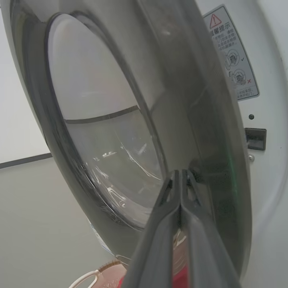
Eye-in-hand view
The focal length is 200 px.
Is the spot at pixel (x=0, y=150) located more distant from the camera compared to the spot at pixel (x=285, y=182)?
yep
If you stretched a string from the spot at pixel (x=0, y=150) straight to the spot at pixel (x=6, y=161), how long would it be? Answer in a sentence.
It's about 8.2cm.
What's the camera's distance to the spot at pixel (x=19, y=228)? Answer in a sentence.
The depth is 86.7cm.
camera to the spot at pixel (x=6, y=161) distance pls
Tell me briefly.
Depth: 144.8cm.
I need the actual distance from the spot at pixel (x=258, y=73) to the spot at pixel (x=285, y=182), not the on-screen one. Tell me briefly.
9.1cm or so.
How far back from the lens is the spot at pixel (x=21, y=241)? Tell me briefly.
Approximately 79.3cm.
